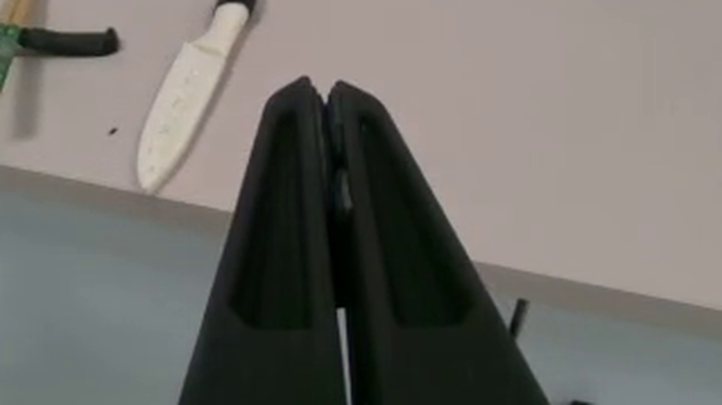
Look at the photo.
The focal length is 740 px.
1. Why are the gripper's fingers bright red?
They aren't red; they're black.
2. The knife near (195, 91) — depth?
About 36.8 cm.
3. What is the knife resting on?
The knife is lying on a pale, flat surface near its edge.
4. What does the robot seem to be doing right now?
Hovering with its gripper closed, holding nothing visible; the task isn't clear.
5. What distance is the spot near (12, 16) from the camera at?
Estimated at 39.5 cm.
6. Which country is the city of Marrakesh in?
Morocco
